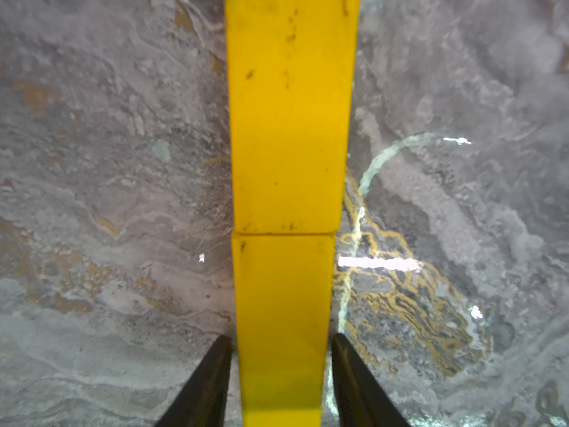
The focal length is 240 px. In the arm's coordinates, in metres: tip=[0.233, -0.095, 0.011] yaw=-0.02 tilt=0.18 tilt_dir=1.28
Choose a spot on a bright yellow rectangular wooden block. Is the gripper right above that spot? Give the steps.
Bright yellow rectangular wooden block: at (290, 39)
Spot straight below the gripper: (281, 344)
Error right in the image ≈ 0.001 m
Error up in the image ≈ 0.094 m
Image right, in the arm's axes = (cos(yaw), sin(yaw)) = (cos(-0.02), sin(-0.02)) = (1.000, -0.020)
Image up, in the arm's axes = (-sin(yaw), cos(yaw)) = (0.020, 1.000)
Move = error right · image right + error up · image up = 0.001 · (1.000, -0.020) + 0.094 · (0.020, 1.000) = (0.003, 0.094) m
Goal = tip + move = (0.233, -0.095) + (0.003, 0.094) = (0.236, -0.001) m
Distance to move = √(0.003² + 0.094²) = 0.094 m
Lined up (within 0.02 m)? 0.094 ≥ 0.02, so no
